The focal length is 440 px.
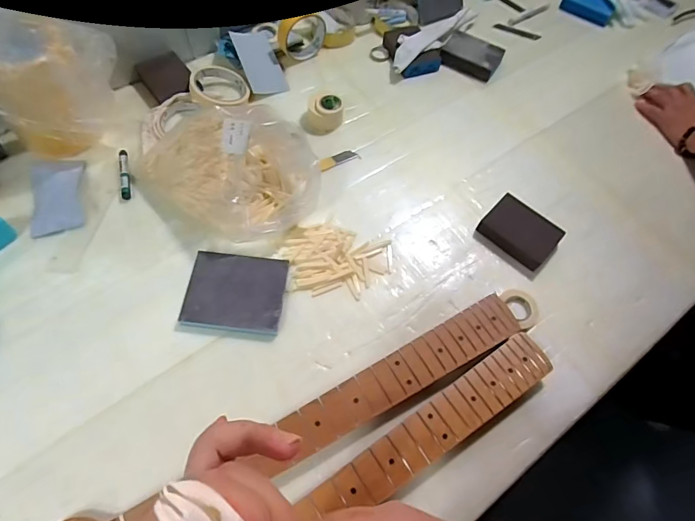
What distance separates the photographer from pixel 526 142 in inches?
26.91

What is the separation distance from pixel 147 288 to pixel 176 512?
1.478ft

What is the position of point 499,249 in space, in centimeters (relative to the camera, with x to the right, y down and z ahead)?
(21.0, -1.5, 61.4)

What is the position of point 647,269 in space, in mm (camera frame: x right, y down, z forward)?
(405, 12, 598)

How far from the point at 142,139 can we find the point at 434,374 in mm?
530

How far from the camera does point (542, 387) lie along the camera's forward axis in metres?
0.529

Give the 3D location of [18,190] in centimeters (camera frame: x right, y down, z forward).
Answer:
(-46.9, -9.9, 63.0)

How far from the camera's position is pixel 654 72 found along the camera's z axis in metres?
0.791

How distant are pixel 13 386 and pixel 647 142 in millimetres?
955

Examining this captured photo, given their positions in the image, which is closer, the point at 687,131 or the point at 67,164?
the point at 67,164

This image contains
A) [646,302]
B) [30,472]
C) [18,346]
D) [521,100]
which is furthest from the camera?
[521,100]

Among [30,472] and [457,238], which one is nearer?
[30,472]

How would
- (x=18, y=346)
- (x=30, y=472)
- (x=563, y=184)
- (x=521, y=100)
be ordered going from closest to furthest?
(x=30, y=472) → (x=18, y=346) → (x=563, y=184) → (x=521, y=100)

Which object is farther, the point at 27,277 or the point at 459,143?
the point at 459,143

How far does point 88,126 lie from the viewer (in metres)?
0.594

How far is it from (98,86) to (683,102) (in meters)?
0.893

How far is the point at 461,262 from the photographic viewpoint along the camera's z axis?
1.986ft

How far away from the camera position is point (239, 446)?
0.644 feet

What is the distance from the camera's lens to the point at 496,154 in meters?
0.682

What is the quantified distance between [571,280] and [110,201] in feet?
2.096

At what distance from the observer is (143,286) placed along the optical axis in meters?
0.552

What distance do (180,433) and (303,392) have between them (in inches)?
5.62

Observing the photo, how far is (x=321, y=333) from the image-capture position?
1.785 ft
